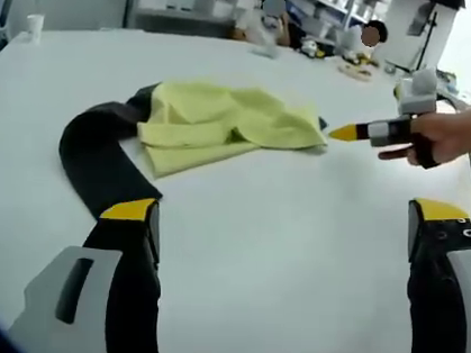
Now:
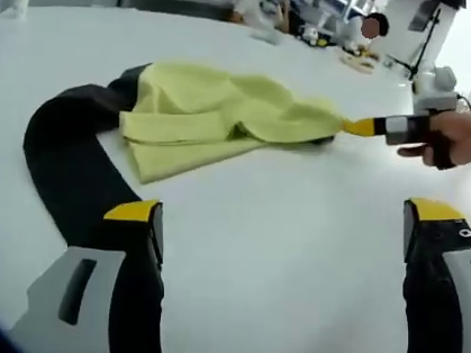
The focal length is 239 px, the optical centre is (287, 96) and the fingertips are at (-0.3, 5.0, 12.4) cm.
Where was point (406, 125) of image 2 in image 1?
[387, 129]
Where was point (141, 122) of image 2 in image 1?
[155, 131]
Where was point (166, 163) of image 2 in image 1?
[176, 162]
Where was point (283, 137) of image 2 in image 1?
[275, 143]
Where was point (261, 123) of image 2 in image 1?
[256, 129]
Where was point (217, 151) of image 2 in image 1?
[219, 152]
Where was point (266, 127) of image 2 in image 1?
[261, 133]
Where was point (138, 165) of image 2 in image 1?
[154, 164]
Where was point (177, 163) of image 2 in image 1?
[185, 162]
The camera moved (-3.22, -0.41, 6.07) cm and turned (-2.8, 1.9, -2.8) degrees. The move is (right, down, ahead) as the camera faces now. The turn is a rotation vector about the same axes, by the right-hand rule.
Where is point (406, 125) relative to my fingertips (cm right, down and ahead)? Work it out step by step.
In image 1: (387, 129)
Lens distortion: too large to triangulate
Depth ~ 31.8 cm
Right of the camera ~ 17.4 cm
Down from the camera ~ 4.2 cm
From the fingertips = (right, down, depth) - fingertips = (17.4, 4.2, 31.8) - (-0.3, 5.0, 12.4) = (17.7, -0.8, 19.4) cm
Between the fingers? no
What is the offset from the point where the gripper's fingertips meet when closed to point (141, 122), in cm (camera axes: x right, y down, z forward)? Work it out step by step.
In image 1: (155, 131)
Lens distortion: too large to triangulate
Depth ~ 23.7 cm
Right of the camera ~ -16.7 cm
Down from the camera ~ 3.0 cm
From the fingertips = (right, down, depth) - fingertips = (-16.7, 3.0, 23.7) - (-0.3, 5.0, 12.4) = (-16.4, -2.0, 11.3) cm
Between the fingers? no
